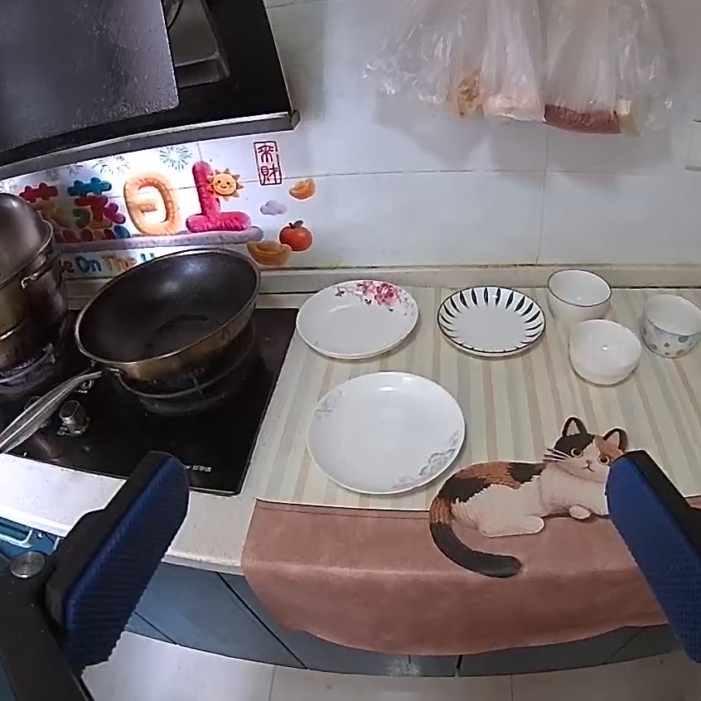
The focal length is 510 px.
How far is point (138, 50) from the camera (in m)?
0.481
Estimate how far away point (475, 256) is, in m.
0.892
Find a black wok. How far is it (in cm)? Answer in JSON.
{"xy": [167, 311], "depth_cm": 78.0}
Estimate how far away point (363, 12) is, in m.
0.642
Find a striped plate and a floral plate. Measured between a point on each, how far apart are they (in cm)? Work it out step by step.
Striped plate: at (491, 321), depth ≈ 83.5 cm
Floral plate: at (358, 317), depth ≈ 87.0 cm
Offset across the image ≈ 22.5 cm
Depth offset = 87.0 − 83.5 = 3.5 cm
Straight-line distance = √(offset across the image² + depth offset²) = √(22.5² + 3.5²) = 22.8 cm
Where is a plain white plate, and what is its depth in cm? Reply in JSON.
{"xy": [385, 432], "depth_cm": 66.2}
